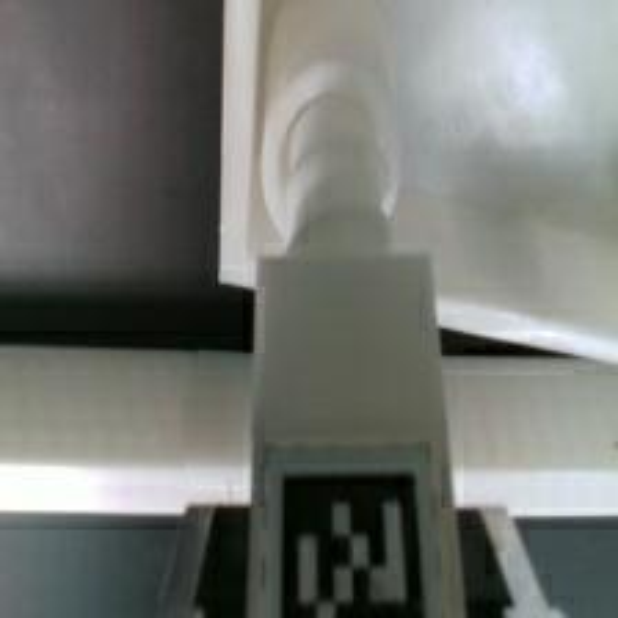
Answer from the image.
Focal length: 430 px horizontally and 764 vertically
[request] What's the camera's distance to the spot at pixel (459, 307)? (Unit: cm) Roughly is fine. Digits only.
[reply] 13
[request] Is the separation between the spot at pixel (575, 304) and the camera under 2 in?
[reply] no
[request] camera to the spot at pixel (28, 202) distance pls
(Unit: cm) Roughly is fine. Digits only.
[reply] 14
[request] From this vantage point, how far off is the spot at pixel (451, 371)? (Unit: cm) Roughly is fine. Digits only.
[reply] 18
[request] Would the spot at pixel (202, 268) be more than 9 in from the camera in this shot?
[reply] no
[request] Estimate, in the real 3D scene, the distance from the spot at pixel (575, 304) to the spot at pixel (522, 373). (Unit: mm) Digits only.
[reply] 44
